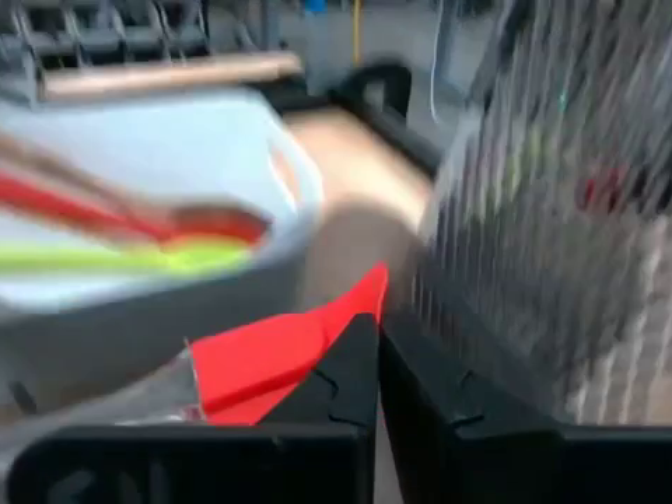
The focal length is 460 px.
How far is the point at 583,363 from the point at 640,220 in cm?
5.3

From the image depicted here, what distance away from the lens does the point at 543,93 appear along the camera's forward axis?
0.144 m

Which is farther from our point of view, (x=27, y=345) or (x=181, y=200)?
(x=181, y=200)

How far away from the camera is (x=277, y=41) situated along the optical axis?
7.765 feet

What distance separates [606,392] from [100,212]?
0.781 feet

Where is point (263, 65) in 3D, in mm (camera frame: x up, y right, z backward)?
(232, -90, -563)

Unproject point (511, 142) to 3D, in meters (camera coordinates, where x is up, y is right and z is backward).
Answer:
(0.038, 0.061, -0.157)

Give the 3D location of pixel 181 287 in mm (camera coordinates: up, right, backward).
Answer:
(-15, -66, -194)

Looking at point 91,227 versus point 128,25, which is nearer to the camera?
point 91,227

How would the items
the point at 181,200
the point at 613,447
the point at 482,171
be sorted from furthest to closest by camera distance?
1. the point at 181,200
2. the point at 482,171
3. the point at 613,447

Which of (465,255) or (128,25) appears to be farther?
(128,25)

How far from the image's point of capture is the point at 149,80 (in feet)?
1.643

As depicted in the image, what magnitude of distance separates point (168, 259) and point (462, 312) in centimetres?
13.5

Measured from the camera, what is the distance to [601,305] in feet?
0.480

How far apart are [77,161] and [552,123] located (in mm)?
233

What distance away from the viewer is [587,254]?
14.6 centimetres

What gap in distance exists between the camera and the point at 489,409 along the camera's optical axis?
0.203 feet

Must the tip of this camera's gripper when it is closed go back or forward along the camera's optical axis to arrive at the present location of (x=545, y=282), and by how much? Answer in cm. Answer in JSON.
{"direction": "forward", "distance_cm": 5.0}

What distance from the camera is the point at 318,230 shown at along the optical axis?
0.718ft

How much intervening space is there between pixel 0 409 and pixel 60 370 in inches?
1.37

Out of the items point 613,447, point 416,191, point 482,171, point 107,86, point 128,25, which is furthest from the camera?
point 128,25

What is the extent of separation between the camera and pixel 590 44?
129 mm

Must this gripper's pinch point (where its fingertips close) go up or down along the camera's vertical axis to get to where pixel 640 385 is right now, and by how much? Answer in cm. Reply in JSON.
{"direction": "down", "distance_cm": 2.3}

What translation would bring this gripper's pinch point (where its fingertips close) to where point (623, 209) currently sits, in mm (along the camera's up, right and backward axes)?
(32, 76, -25)

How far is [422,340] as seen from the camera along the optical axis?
9.0 cm

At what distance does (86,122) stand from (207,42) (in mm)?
1876

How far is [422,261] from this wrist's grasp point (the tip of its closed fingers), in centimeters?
9.7
